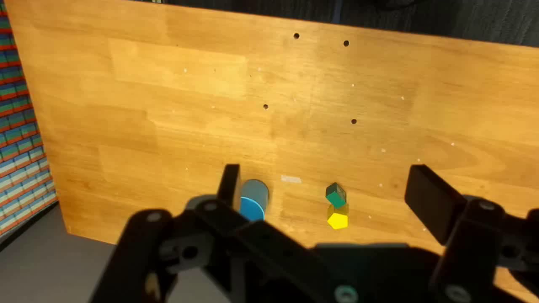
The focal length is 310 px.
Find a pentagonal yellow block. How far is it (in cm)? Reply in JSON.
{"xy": [337, 213], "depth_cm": 57.8}
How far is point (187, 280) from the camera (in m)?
1.039
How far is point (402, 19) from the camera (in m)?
1.151
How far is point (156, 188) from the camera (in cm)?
70.6
